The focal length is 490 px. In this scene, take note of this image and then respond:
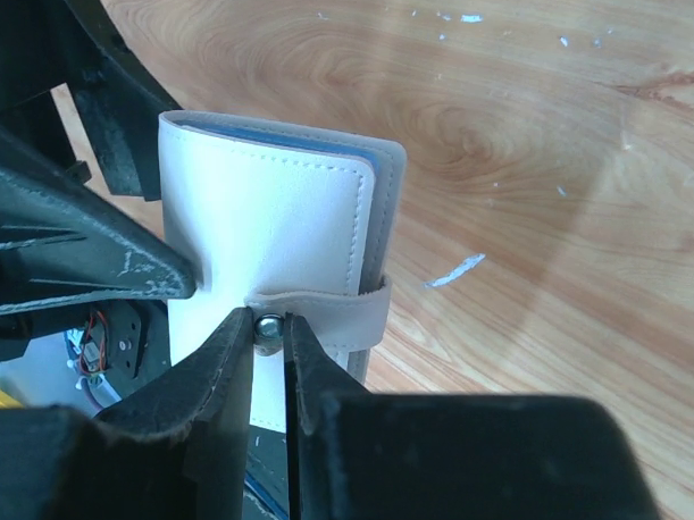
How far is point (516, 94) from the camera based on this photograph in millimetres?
199

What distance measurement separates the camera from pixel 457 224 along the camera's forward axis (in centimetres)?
22.2

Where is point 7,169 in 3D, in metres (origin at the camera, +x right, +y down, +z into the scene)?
(-0.091, -0.024, 0.120)

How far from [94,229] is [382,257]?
85 mm

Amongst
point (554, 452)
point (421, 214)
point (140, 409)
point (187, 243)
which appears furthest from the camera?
point (421, 214)

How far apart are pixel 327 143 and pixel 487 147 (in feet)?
0.32

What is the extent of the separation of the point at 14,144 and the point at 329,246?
9.2 centimetres

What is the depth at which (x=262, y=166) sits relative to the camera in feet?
0.42

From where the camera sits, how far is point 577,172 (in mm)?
191

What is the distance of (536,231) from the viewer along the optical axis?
0.666 feet

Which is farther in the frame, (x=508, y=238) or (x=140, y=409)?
(x=508, y=238)

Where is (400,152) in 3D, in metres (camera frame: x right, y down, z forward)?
(0.015, -0.031, 0.146)

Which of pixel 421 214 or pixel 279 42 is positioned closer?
pixel 421 214

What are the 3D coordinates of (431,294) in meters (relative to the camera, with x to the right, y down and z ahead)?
(0.038, 0.016, 0.234)

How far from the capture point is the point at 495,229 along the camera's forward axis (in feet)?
0.70

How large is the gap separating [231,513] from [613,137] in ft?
0.57

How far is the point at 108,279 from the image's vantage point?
0.15 meters

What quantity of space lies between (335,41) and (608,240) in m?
0.15

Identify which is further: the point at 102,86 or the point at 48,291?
the point at 102,86

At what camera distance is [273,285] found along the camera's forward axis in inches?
5.66

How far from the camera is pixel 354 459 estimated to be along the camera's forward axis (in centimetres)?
3.2

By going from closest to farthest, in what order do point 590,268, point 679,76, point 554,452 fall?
1. point 554,452
2. point 679,76
3. point 590,268

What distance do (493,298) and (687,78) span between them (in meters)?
0.10
